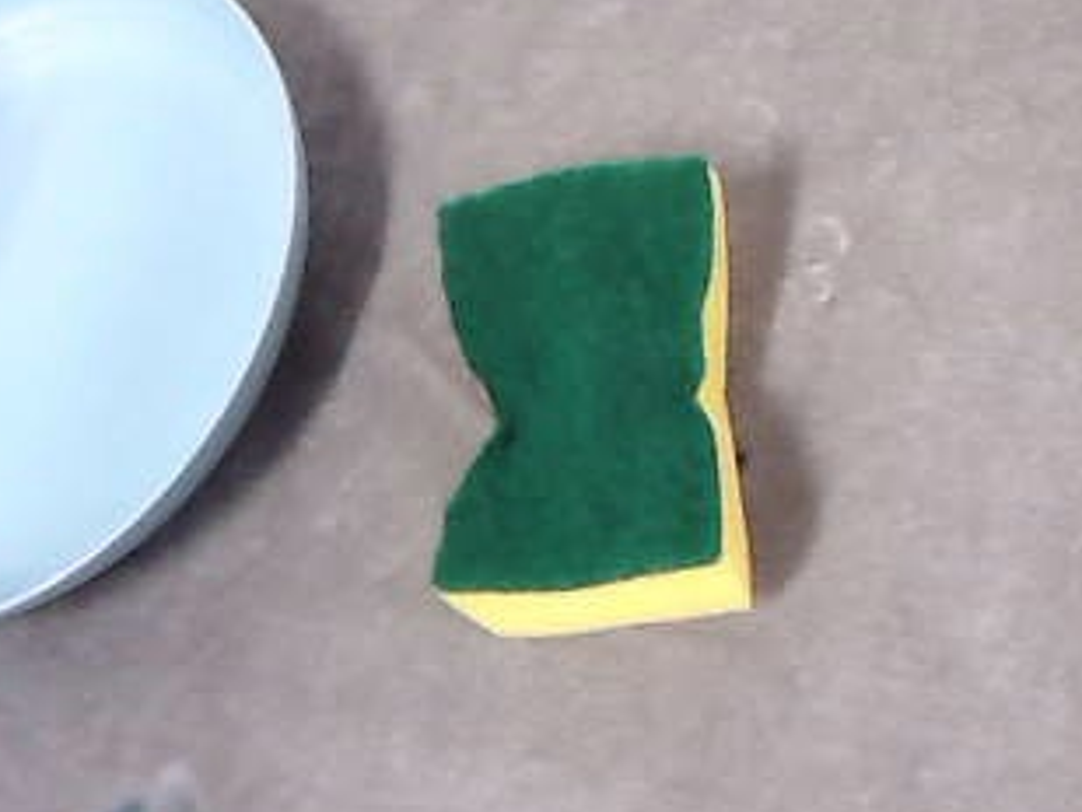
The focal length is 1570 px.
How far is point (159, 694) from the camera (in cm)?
39.7
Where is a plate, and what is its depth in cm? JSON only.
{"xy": [36, 183], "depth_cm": 44.9}
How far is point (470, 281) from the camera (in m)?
0.356
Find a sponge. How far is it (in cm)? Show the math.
Position in the image: (597, 505)
Edges: (563, 172), (596, 629)
Span in pixels = √((596 − 563)² + (629 − 172)²) = 458 px
True span ≈ 10.4 cm
Distance = focal length × true span / span in pixels = 1570 × 10.4 / 458 = 35.7 cm
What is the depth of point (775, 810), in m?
0.338
